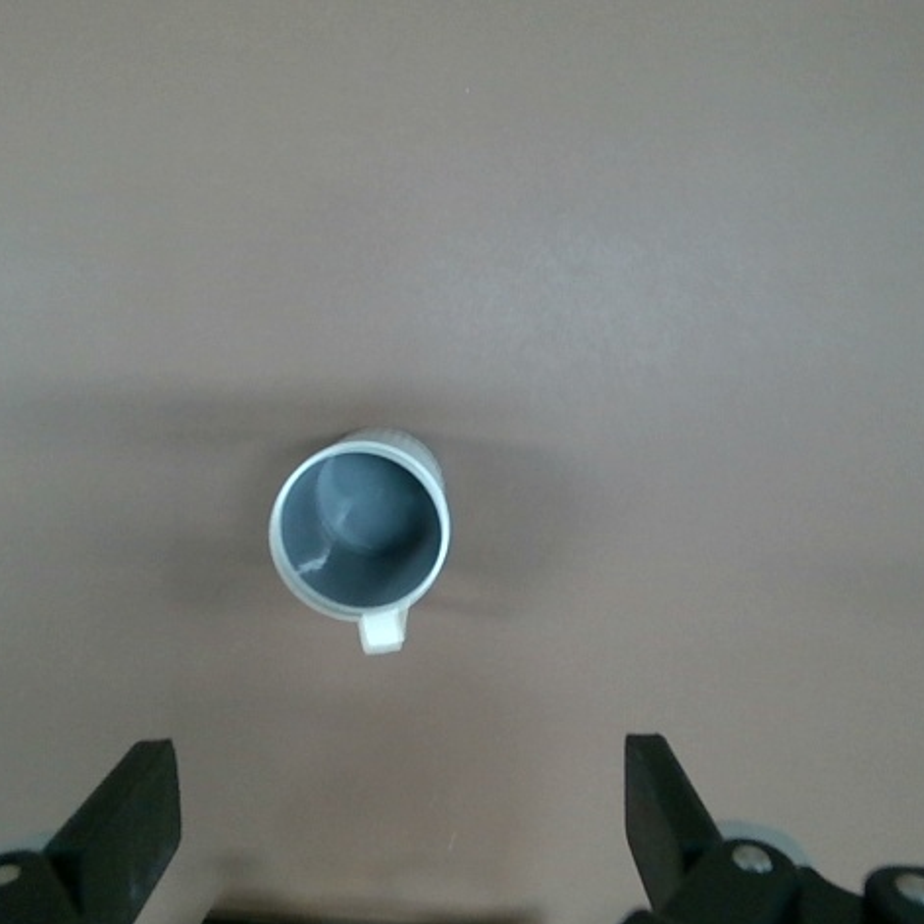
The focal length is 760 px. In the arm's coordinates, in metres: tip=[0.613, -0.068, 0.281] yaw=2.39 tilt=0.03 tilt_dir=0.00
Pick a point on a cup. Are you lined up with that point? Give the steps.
Cup: pixel (358, 524)
Where the gripper would land: (434, 545)
Error right in the image ≈ -0.047 m
Error up in the image ≈ -0.005 m (measured in the arm's xy plane; from this camera angle, the point appears above the landing spot)
Image right, in the arm's axes = (cos(yaw), sin(yaw)) = (cos(2.39), sin(2.39)) = (-0.731, 0.683)
Image up, in the arm's axes = (-sin(yaw), cos(yaw)) = (-0.683, -0.731)
Move = error right × image right + error up × image up = -0.047 × (-0.731, 0.683) + (-0.005) × (-0.683, -0.731) = (0.038, -0.028) m
New position = tip + move = (0.613, -0.068) + (0.038, -0.028) = (0.651, -0.096) m
Distance to move = √(0.038² + (-0.028)²) = 0.047 m
Lined up (within 0.02 m)? 0.047 ≥ 0.02, so no
